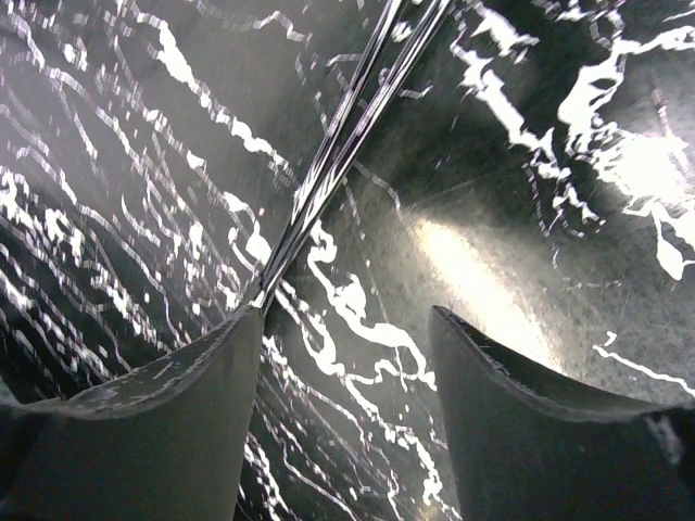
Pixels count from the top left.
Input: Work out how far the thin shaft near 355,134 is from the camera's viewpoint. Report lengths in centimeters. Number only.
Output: 19.3
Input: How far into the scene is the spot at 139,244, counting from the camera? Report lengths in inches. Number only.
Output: 11.4
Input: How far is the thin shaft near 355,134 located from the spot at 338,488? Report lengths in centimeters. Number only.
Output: 23.9
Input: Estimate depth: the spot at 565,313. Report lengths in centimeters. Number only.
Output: 18.2
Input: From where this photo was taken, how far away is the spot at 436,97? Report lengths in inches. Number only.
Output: 6.8
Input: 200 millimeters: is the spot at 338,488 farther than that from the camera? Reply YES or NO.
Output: YES.
